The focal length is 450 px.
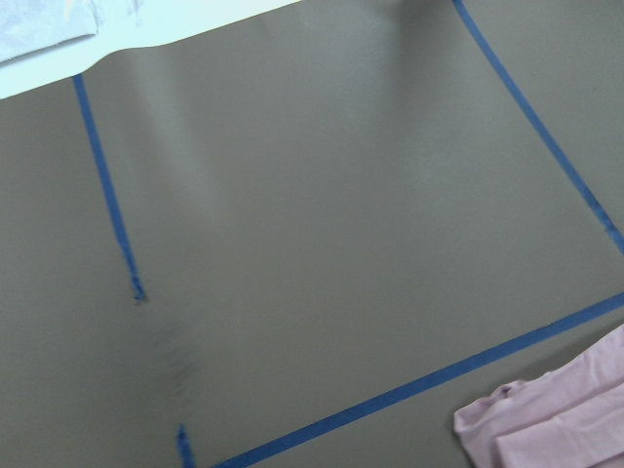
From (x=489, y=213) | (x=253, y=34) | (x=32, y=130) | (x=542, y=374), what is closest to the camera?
(x=542, y=374)

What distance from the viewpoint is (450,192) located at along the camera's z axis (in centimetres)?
38.9

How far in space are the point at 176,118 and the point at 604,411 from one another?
0.419 meters

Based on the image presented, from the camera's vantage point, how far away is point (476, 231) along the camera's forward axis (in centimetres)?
37.7

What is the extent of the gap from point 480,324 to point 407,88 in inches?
8.81

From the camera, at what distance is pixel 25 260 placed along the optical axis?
1.210 ft

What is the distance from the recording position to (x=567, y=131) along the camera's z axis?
0.410m

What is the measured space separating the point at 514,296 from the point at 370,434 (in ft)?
0.505

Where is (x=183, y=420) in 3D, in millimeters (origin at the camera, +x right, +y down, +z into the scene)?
(-93, 133, 327)

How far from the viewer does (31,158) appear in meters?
0.401

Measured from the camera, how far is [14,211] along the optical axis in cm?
38.4

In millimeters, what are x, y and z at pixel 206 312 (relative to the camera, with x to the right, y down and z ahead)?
(-83, 59, 354)

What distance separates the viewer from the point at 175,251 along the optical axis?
0.372 m

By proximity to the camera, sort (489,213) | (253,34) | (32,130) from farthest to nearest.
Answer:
(253,34) > (32,130) > (489,213)

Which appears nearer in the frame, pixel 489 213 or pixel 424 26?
pixel 489 213

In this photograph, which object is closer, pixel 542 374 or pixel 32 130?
pixel 542 374

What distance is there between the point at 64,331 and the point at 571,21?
54.6cm

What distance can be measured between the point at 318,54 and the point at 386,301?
0.815 ft

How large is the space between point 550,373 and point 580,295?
6.8 cm

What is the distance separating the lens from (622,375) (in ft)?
1.103

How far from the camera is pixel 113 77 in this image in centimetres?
43.0

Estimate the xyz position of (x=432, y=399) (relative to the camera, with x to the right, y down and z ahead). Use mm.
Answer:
(87, 119, 331)

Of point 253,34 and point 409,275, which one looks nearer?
point 409,275
